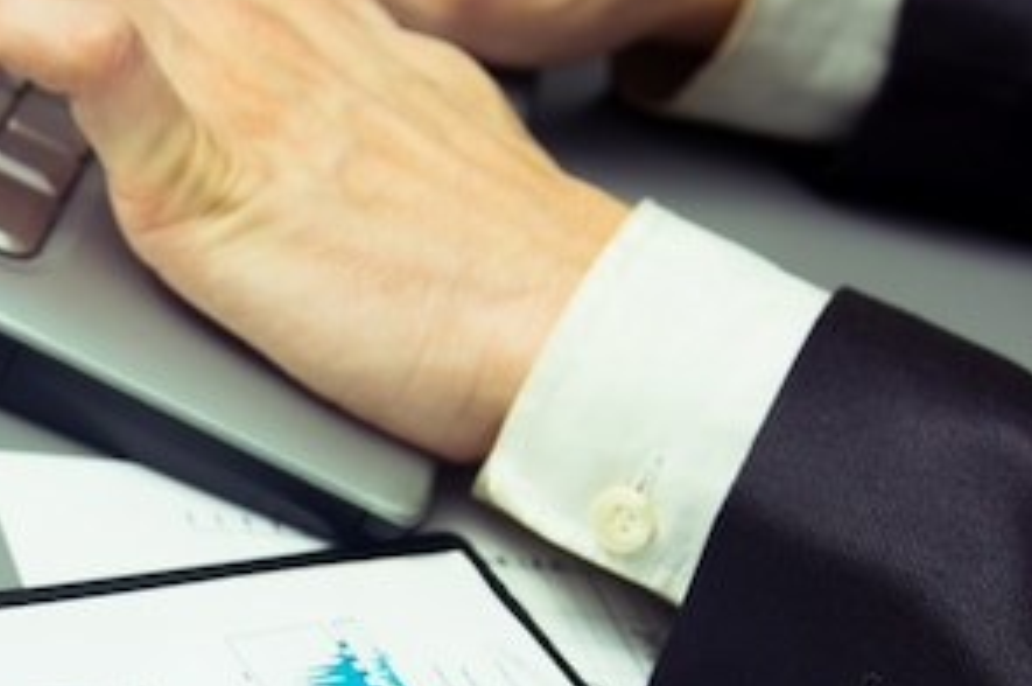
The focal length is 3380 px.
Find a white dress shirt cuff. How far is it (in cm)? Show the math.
Location: (648, 400)
Edges: (571, 551), (732, 243)
Span in pixels = √((732 - 571)² + (551 - 243)²) = 348 px
Real span ≈ 6.9 cm
Depth = focal length · real span / span in pixels = 3380 · 6.9 / 348 = 67.0 cm
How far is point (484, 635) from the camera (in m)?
0.647
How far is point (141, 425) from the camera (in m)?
0.653
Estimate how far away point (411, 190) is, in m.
0.690
